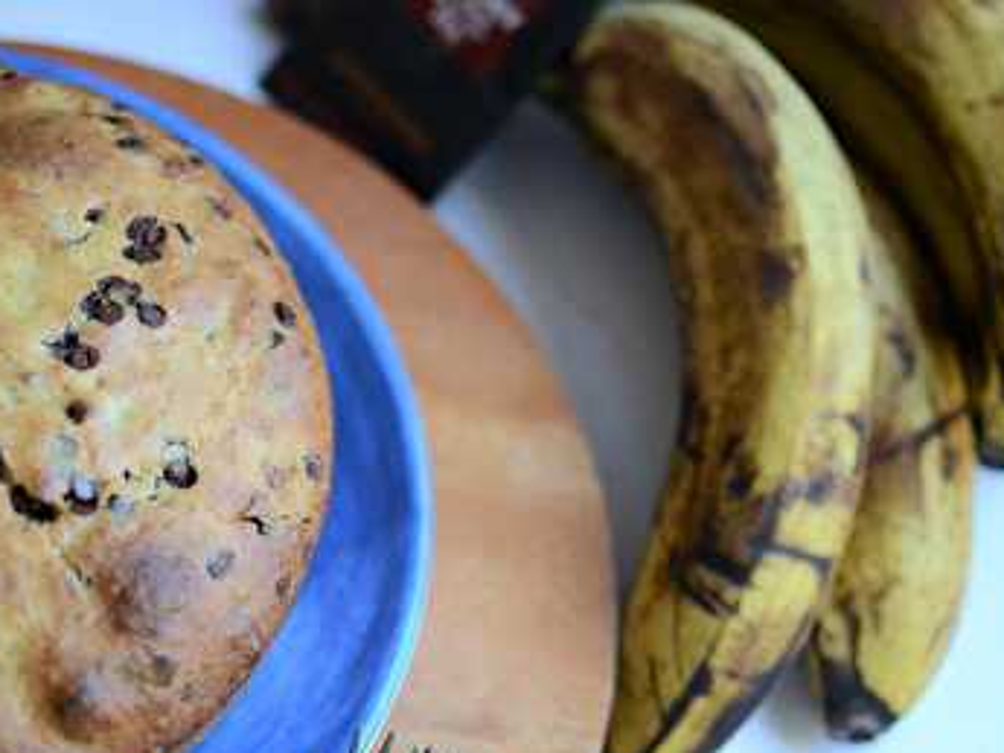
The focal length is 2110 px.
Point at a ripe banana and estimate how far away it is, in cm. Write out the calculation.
Position in the image: (897, 504)
Opposite edges: (874, 737), (886, 202)
Size in the image = √((886 − 874)² + (737 − 202)²) = 535 px
Actual size ≈ 14.0 cm
Depth = focal length × actual size ÷ size in the image = 2110 × 14.0 ÷ 535 = 55.2 cm
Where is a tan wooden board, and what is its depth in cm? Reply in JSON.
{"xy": [490, 510], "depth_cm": 56.3}
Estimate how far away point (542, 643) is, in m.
0.543
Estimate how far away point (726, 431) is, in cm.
54.3
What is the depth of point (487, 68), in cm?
61.1
